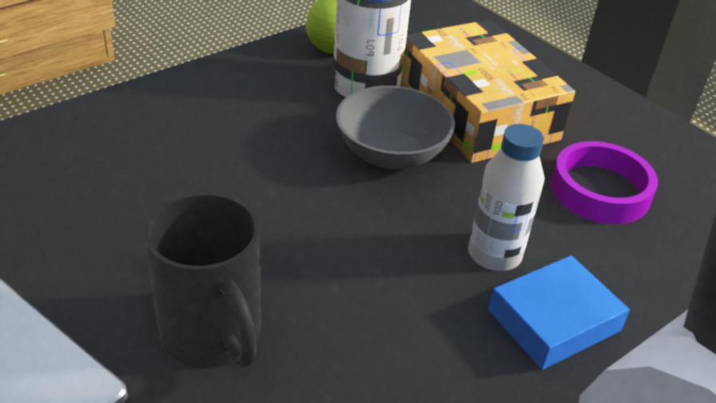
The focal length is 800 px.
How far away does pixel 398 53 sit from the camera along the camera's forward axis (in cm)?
80.5

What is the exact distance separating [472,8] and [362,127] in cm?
32.2

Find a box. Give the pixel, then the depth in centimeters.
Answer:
(486, 85), 76.7 centimeters

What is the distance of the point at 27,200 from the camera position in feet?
2.259

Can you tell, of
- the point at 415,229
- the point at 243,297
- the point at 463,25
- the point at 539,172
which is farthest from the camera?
the point at 463,25

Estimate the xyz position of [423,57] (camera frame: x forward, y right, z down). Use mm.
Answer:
(806, 66, -145)

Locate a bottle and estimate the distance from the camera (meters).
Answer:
(508, 200), 0.613 meters

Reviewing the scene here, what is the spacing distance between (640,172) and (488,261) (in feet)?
0.647

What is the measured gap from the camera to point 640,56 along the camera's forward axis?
1769 millimetres

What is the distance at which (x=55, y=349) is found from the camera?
1.827 feet

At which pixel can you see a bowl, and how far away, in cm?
[395,125], 79.6 cm

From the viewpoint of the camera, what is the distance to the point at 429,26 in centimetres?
97.2

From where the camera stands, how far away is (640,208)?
71.3 cm

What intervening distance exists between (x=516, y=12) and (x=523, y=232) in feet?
7.052

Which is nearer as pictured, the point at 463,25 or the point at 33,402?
the point at 33,402

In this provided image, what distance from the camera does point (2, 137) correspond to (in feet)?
2.470

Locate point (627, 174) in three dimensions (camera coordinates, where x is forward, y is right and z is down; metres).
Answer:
(0.766, 0.258, -0.026)

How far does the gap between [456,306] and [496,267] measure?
56 mm

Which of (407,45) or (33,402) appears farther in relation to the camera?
(407,45)

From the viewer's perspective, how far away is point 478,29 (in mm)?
852
